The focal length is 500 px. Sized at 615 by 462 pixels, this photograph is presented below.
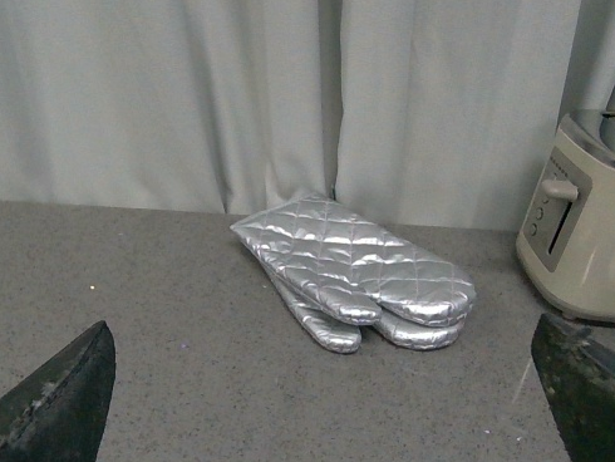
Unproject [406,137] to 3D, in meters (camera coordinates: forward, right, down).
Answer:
(0.641, 0.122, -0.117)

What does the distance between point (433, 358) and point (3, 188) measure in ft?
2.011

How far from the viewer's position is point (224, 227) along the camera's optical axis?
0.668 metres

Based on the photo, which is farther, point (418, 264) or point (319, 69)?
point (319, 69)

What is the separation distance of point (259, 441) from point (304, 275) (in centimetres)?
18.1

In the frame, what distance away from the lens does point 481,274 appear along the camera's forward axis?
24.39 inches

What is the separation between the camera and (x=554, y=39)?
56.7 centimetres

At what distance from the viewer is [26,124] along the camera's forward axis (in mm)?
633

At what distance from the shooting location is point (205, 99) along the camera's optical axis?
2.030 ft

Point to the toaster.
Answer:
(604, 227)

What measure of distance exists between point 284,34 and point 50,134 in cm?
33.4

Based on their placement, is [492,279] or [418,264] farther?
[492,279]

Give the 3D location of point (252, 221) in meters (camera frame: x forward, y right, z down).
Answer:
(0.609, -0.067, -0.011)

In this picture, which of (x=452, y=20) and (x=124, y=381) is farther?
(x=452, y=20)

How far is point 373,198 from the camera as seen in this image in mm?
673

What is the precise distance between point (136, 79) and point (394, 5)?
0.310m

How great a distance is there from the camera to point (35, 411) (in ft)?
0.225

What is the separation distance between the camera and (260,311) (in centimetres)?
53.1
